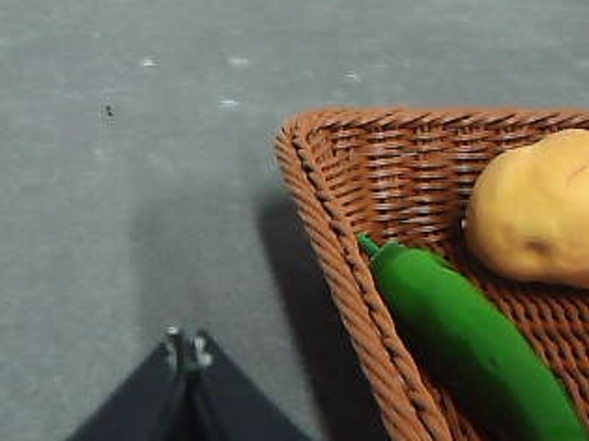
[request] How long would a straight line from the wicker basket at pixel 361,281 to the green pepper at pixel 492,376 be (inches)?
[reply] Roughly 2.1 in
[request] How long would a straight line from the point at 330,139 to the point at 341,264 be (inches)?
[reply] Roughly 4.4 in
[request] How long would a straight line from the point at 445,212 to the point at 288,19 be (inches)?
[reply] Roughly 12.9 in
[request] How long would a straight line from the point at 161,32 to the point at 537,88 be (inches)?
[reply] Roughly 10.6 in
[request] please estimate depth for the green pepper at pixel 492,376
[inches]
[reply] Roughly 11.2 in
